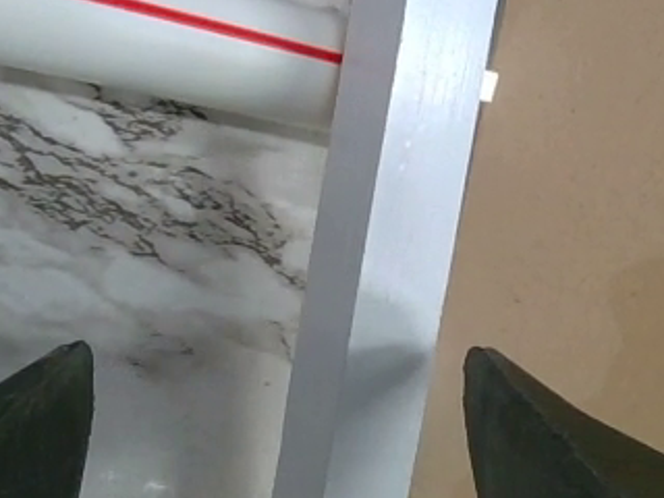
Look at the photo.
From the look of it, the point at <100, 73> is 15.1 cm from the camera.
Looking at the point at <316, 71> and the point at <598, 328>, what sits nearer the lens is the point at <316, 71>.
Of the point at <156, 140> and the point at <393, 223>, the lower depth value goes to the point at <393, 223>.
The point at <416, 121> is at a depth of 14.3 cm.
